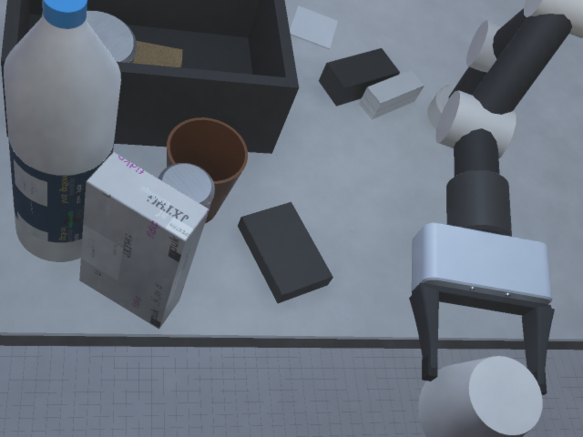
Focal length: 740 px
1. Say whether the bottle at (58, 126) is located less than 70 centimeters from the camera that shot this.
Yes
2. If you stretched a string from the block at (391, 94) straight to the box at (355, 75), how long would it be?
Roughly 5.2 centimeters
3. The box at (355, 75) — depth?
Roughly 94.9 centimeters
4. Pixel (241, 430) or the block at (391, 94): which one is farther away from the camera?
Pixel (241, 430)
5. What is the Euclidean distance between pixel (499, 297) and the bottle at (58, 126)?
Roughly 40.6 centimeters
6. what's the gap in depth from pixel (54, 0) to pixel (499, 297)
Roughly 15.8 centimeters
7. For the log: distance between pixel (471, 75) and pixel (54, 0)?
Roughly 56.5 centimeters
